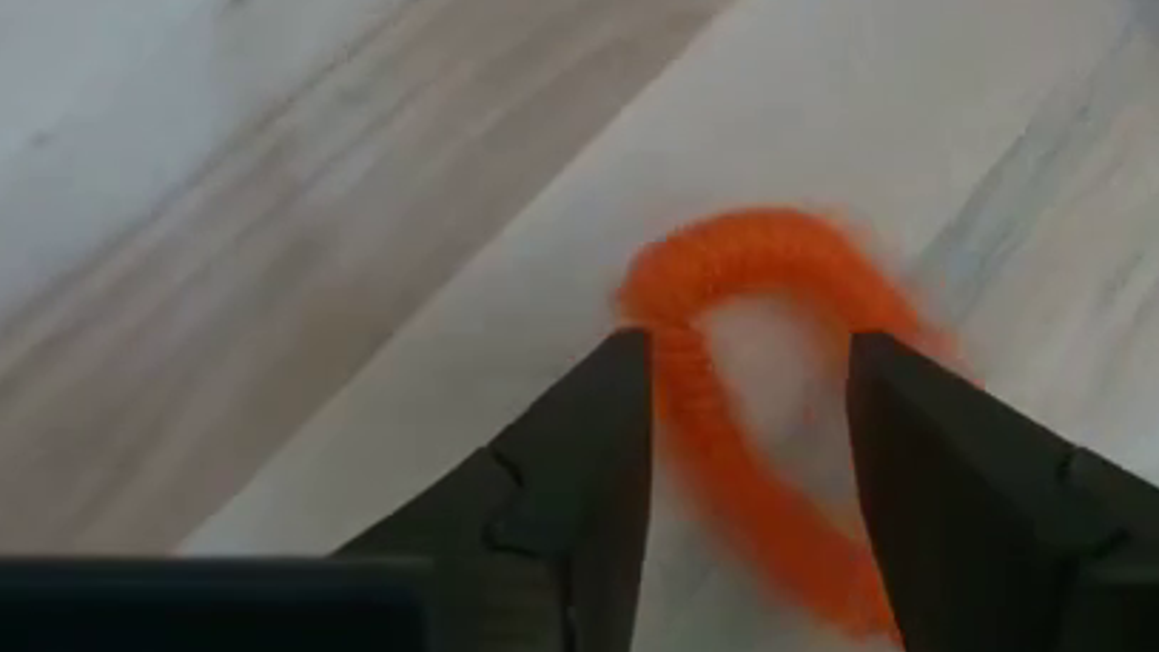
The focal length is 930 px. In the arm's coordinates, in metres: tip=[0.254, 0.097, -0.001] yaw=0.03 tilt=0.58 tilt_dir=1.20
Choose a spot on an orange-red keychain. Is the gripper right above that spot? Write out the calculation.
Orange-red keychain: at (758, 394)
Going straight down, the gripper lands at: (732, 378)
Offset right in the image ~ 0.004 m
Offset up in the image ~ -0.002 m
Image right, in the arm's axes = (cos(yaw), sin(yaw)) = (cos(0.03), sin(0.03)) = (1.000, 0.030)
Image up, in the arm's axes = (-sin(yaw), cos(yaw)) = (-0.030, 1.000)
Move = offset right * image right + offset up * image up = 0.004 * (1.000, 0.030) + (-0.002) * (-0.030, 1.000) = (0.004, -0.002) m
New position = tip + move = (0.254, 0.097) + (0.004, -0.002) = (0.258, 0.095) m
Distance to move = sqrt(0.004**2 + (-0.002)**2) = 0.004 m
Lined up (within 0.02 m)? 0.004 < 0.02, so yes
